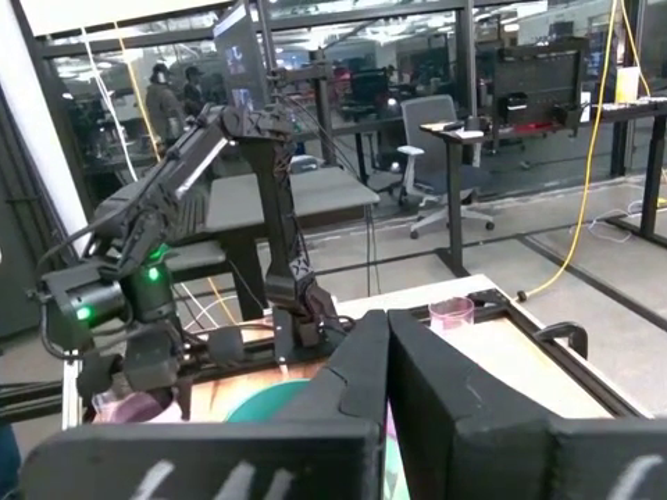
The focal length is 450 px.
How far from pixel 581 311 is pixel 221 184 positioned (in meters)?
2.035

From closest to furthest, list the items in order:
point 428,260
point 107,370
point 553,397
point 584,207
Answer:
1. point 107,370
2. point 553,397
3. point 428,260
4. point 584,207

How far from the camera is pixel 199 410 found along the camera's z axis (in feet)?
2.333

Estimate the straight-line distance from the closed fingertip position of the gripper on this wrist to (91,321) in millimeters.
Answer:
447

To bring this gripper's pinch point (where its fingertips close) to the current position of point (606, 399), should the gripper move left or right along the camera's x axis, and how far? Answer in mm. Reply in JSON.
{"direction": "right", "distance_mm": 358}

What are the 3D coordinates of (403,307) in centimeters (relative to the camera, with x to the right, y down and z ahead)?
(14.4, 11.8, 92.2)

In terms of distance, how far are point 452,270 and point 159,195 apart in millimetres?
2840

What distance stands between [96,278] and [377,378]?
47.6cm

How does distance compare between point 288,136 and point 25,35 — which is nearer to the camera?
point 288,136

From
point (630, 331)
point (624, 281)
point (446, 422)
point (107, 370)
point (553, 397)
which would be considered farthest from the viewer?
point (624, 281)

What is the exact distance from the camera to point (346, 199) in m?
1.296

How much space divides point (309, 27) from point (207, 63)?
908mm

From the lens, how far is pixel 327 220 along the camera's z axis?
4.096 ft

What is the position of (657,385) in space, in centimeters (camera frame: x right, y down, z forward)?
(137.7, 57.6, 185.6)

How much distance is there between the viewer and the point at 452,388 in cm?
6.7

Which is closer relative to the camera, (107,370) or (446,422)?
(446,422)

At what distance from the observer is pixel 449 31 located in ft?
12.825

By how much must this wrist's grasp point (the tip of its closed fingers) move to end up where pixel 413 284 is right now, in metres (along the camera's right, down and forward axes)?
(0.528, 0.211, 2.934)

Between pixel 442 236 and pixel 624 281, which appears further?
pixel 442 236

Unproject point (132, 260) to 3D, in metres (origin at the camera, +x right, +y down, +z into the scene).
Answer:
(-0.215, 0.011, 0.489)

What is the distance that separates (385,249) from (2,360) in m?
2.704

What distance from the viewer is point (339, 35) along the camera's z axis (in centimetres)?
388.8

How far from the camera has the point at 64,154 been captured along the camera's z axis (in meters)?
3.647

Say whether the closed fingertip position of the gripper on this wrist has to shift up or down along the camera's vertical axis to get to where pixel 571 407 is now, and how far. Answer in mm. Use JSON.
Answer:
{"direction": "down", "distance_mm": 198}

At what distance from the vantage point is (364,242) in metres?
3.862

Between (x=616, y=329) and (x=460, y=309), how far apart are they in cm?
195.1

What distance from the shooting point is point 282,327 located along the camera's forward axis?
82.7 cm
